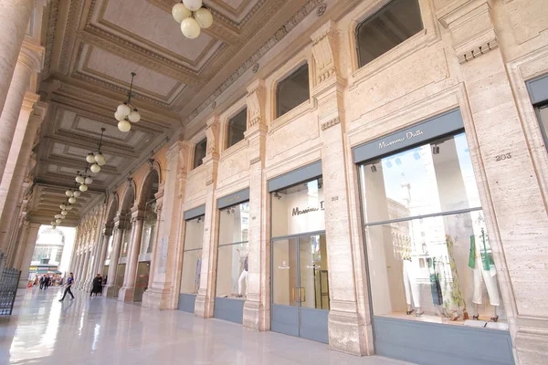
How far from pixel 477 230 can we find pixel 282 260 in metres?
3.97

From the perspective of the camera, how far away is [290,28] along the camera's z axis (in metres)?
7.39

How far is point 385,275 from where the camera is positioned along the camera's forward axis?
16.7 feet

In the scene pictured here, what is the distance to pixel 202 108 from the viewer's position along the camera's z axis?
11.0 m

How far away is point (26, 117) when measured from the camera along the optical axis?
7.48 metres

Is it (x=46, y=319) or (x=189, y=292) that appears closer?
(x=46, y=319)

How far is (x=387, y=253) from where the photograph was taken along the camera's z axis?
512 centimetres

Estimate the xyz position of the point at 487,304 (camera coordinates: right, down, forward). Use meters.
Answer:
(2.89, 1.65, 4.04)

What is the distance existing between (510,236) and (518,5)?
9.95 feet

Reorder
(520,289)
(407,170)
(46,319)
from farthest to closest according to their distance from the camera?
1. (46,319)
2. (407,170)
3. (520,289)

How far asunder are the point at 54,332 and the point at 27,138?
5715mm

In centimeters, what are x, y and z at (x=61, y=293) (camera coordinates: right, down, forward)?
(-1375, 719, 1928)

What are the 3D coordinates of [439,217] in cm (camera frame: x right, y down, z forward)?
(259, 55, 466)

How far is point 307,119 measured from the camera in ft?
21.9

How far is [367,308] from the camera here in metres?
4.79

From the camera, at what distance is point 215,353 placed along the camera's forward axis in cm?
463

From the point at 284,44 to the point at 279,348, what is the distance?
22.4 ft

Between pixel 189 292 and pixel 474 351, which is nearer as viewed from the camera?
pixel 474 351

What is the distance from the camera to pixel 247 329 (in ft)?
21.7

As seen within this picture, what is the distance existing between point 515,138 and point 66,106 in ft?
44.3

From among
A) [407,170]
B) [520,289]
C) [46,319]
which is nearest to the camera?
[520,289]

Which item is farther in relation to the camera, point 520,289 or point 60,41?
point 60,41

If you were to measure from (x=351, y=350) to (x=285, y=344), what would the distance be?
122cm
